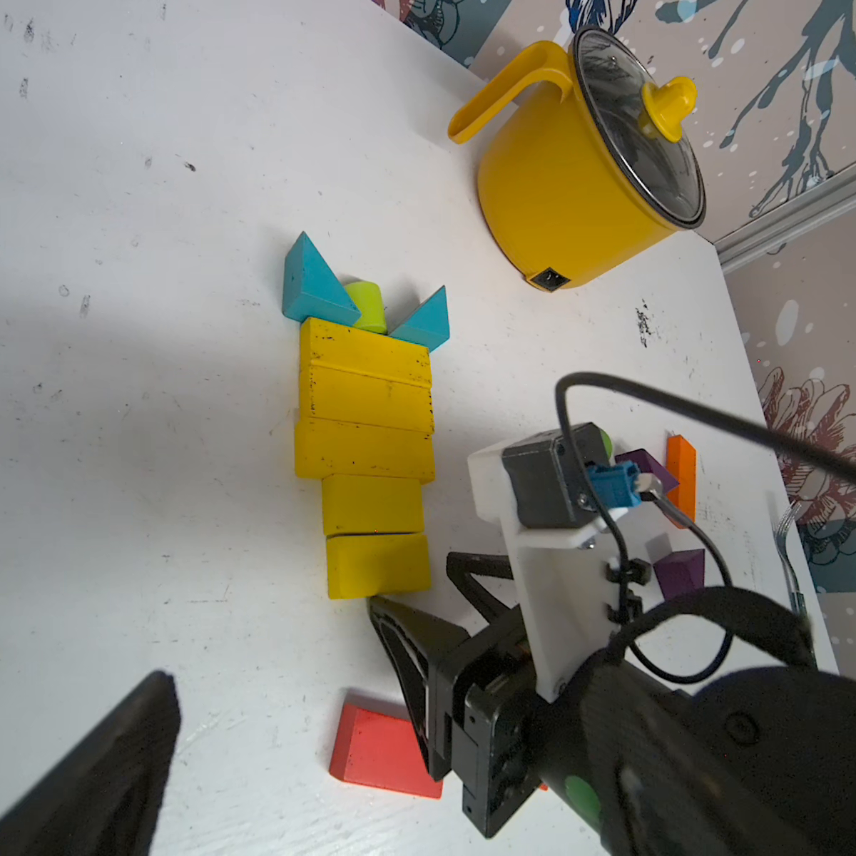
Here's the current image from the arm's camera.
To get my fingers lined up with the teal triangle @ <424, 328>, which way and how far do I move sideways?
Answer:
Looks like 2.8cm to the right.
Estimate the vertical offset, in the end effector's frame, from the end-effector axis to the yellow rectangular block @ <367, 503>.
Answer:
The up/down move of the end effector in its own frame that lines it up with the yellow rectangular block @ <367, 503> is 7.6cm down.
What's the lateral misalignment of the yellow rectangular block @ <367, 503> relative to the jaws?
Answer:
Should be 0.8cm to the left.
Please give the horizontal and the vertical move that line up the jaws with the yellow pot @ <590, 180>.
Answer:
Needs 15.7cm to the right and 7.4cm up to point at the yellow pot.
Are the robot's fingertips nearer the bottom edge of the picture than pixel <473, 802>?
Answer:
No.
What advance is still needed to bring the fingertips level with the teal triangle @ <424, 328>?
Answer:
I'd say 24.6cm.
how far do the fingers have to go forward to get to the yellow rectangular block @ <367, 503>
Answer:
Around 16.1cm to go.
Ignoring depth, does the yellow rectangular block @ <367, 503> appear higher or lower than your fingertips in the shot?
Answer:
The yellow rectangular block @ <367, 503> is higher in the shot.
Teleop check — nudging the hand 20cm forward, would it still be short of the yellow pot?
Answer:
Yes.
